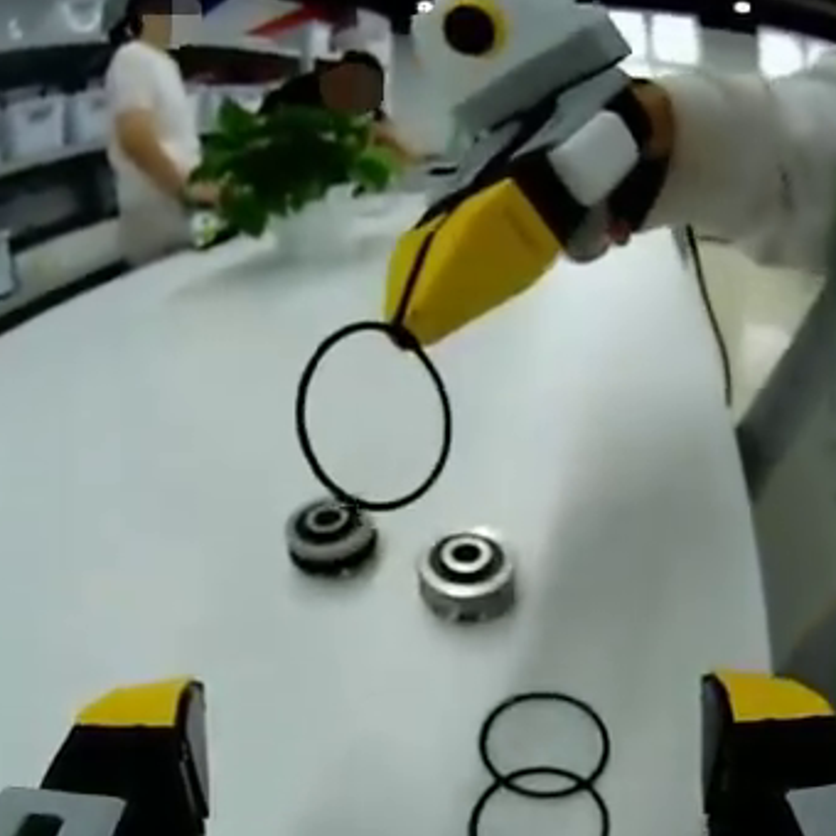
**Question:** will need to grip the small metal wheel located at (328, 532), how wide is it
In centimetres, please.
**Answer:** 4.2

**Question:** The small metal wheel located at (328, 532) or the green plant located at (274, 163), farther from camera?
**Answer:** green plant

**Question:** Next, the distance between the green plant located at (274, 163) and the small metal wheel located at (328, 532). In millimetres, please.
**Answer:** 693

